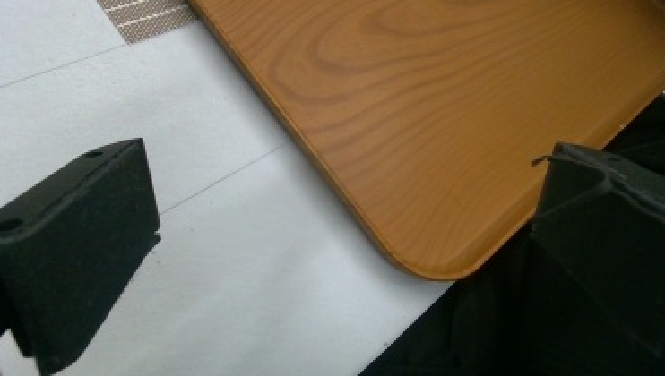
Tell me the distance from the viewpoint to the point at column 92, row 179. Give it in cm.
6.8

depth of the point at column 345, row 58
Give it in cm.
23.2

Measured from the camera, is the point at column 418, row 36 farther than the point at column 327, row 147?
Yep.

Check whether the distance from the camera to the point at column 465, row 140 exceeds 10 cm.
Yep.

I want to know how far the point at column 97, row 364 is from the camera. Give it in cm.
14.1

How far back from the lens is the point at column 49, row 29? Give it in cm.
19.2

Kindly provide the distance between the point at column 49, row 29 and the point at column 345, row 58. Give it in cm.
15.7

